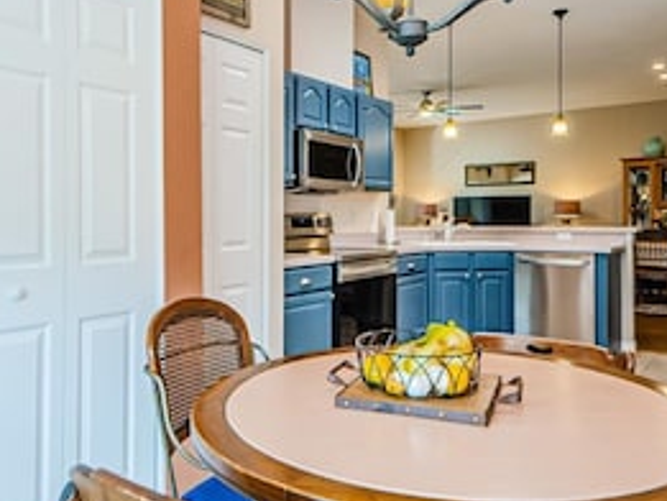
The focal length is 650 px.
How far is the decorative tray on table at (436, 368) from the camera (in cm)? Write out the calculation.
Opposite edges: (330, 372), (519, 396)
Physical span ~ 37.4 cm
Apparent span = sqrt((519 - 330)**2 + (396 - 372)**2) = 191 px
Distance = focal length * physical span / apparent span = 650 * 37.4 / 191 = 127.3 cm
